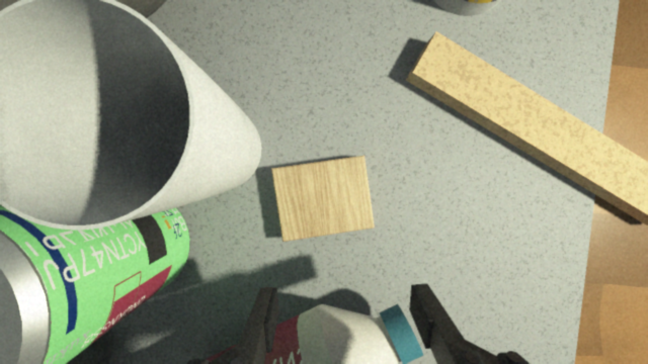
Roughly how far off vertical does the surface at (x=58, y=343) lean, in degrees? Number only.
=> 1
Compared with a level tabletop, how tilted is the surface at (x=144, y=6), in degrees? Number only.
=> 69
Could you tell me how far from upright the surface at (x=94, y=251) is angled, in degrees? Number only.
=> 0
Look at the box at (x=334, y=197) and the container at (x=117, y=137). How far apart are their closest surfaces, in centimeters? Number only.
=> 1.1
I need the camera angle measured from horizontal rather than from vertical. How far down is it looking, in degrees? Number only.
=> 87
